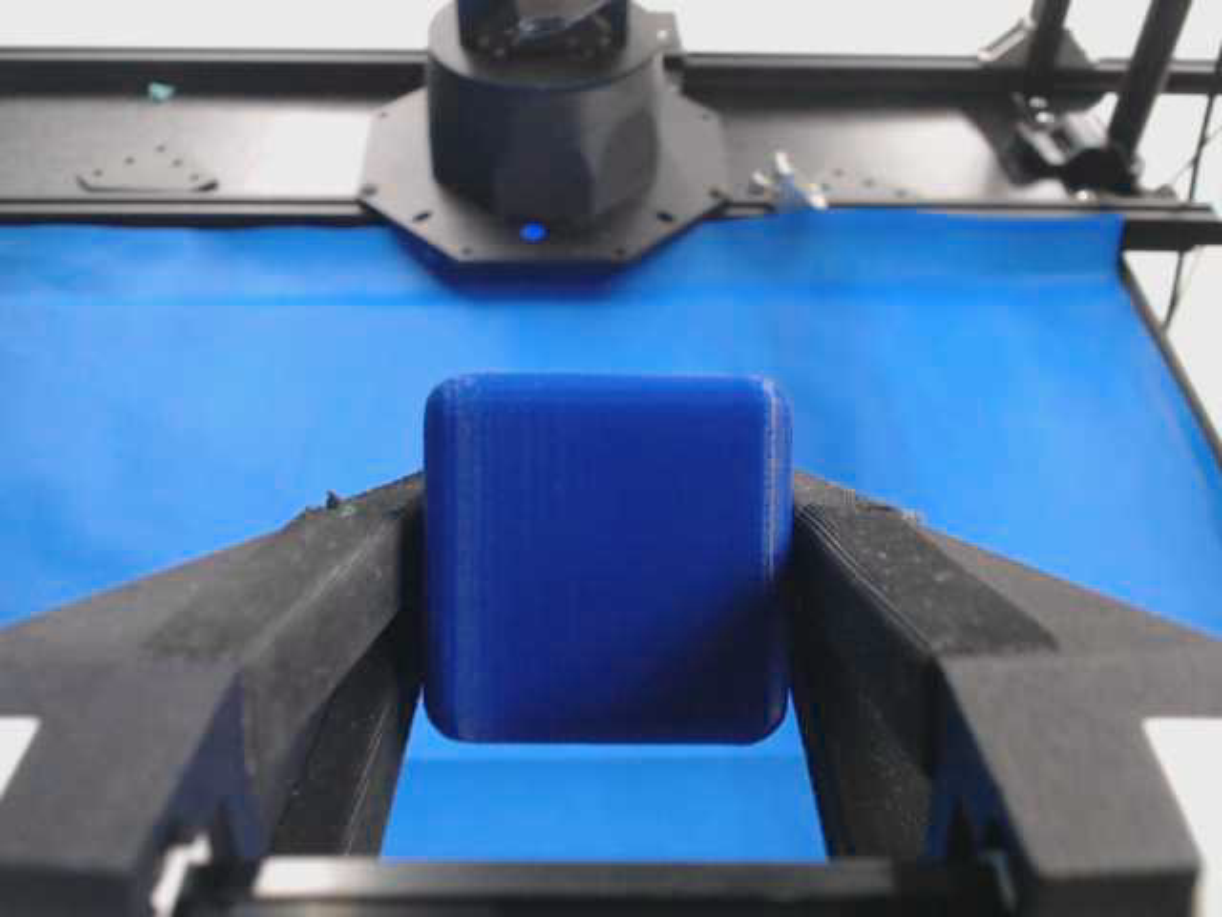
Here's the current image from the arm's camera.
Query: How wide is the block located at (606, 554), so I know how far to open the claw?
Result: about 3.5 centimetres
